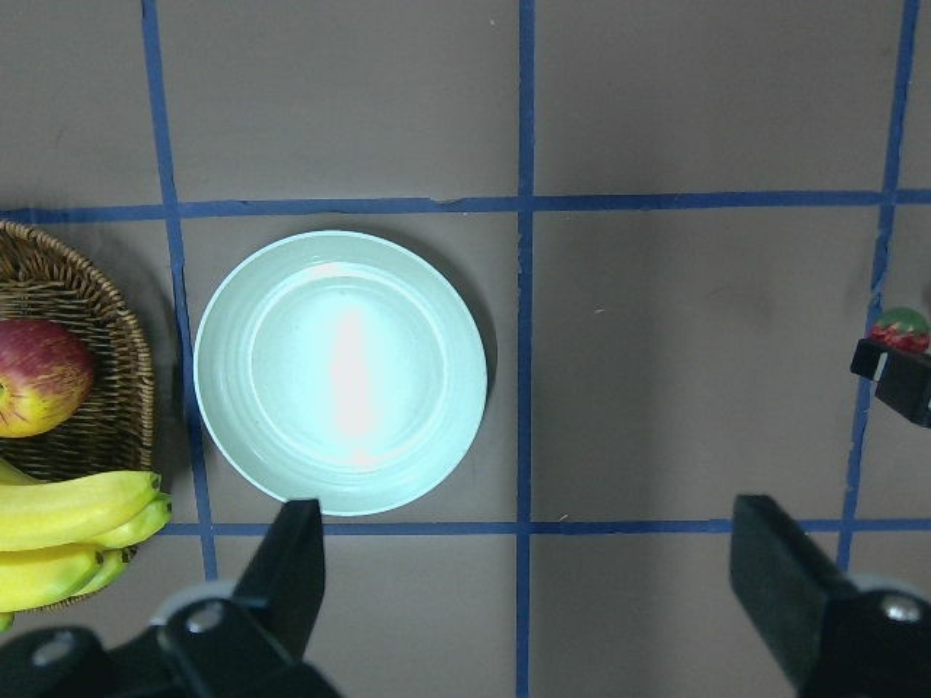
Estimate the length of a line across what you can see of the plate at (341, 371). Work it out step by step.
Actual size ≈ 19.7 cm
Edge pixels: (198, 332), (482, 412)
Size in the image = sqrt((482 - 198)^2 + (412 - 332)^2) = 295 px
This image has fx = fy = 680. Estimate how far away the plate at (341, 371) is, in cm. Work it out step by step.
Distance from the camera = focal length * actual size / size in the image = 680 * 19.7 / 295 = 45.4 cm
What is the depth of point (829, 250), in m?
0.456
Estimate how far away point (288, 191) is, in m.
0.454
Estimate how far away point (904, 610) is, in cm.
9.8
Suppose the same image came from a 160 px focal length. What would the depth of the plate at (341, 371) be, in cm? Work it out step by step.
Distance from the camera = focal length * actual size / size in the image = 160 * 19.7 / 295 = 10.7 cm
